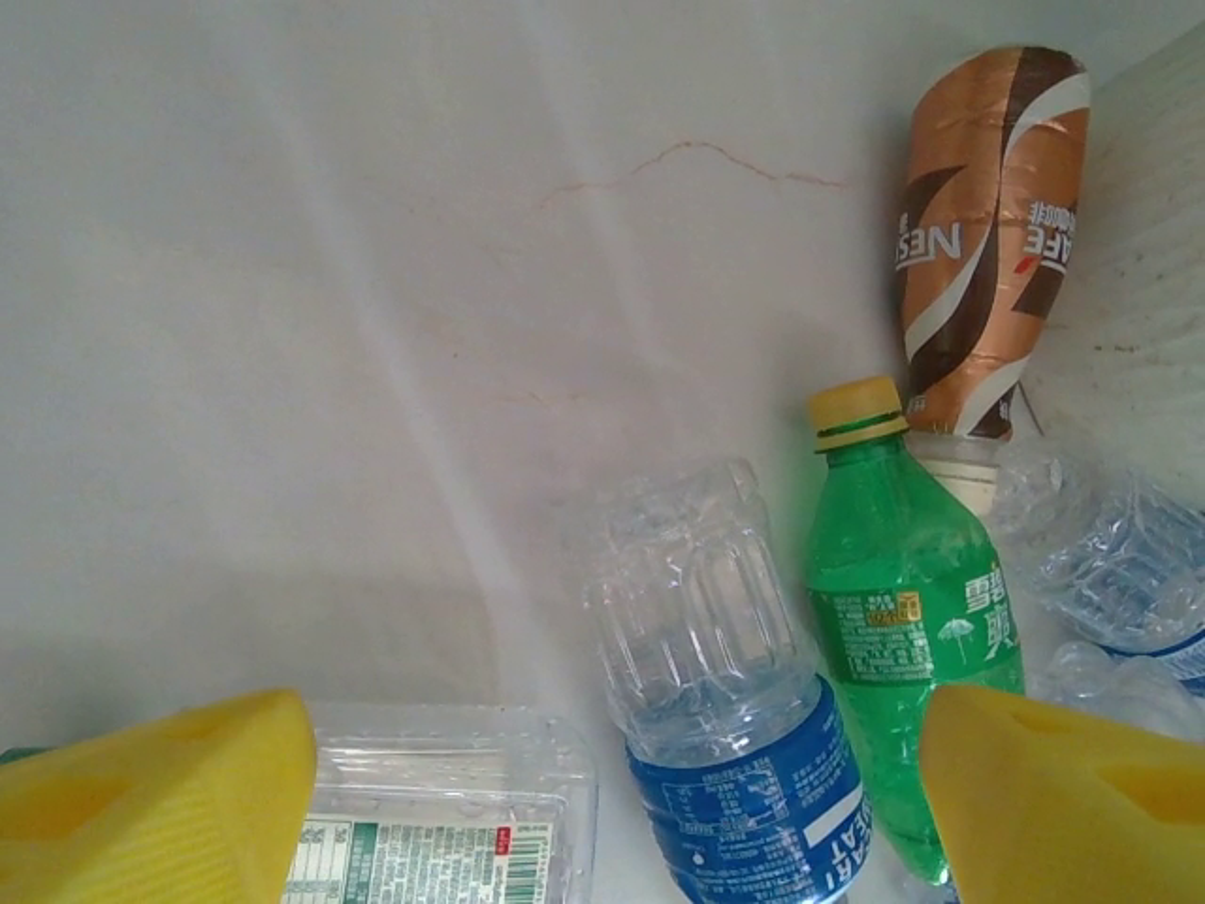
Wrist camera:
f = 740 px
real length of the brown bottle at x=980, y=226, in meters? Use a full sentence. Measured along its longest side, the brown bottle at x=980, y=226 is about 0.136 meters.
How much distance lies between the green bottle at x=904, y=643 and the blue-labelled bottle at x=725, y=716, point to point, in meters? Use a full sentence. A straight line from the green bottle at x=904, y=643 to the blue-labelled bottle at x=725, y=716 would be 0.066 meters long.
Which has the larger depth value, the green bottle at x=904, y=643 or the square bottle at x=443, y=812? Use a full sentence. From the camera's viewpoint, the farther of the green bottle at x=904, y=643 and the square bottle at x=443, y=812 is the green bottle.
